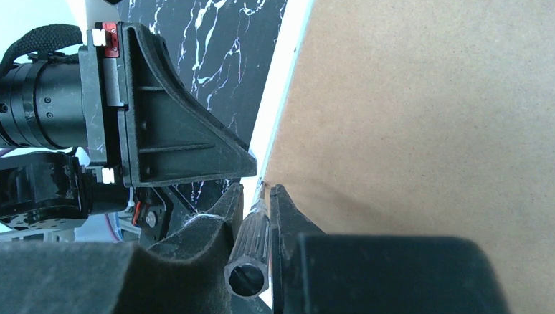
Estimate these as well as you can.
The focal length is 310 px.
Find the distance between the spot at 310,51 and the camera.
Answer:
194 mm.
Find the distance between the spot at 196,239 and the camera.
Answer:
80 mm.
Find the distance between the spot at 300,24 and the camera.
Answer:
195 mm.
Find the distance between the spot at 530,199 and the camera.
Answer:
122 mm.
Find the distance between the spot at 412,24 and the camera.
Answer:
151 mm.
Find the distance between the spot at 44,130 and the camera.
Answer:
185 mm.
How far is the spot at 483,172 from me, looking through this camera?
Answer:
132 mm.
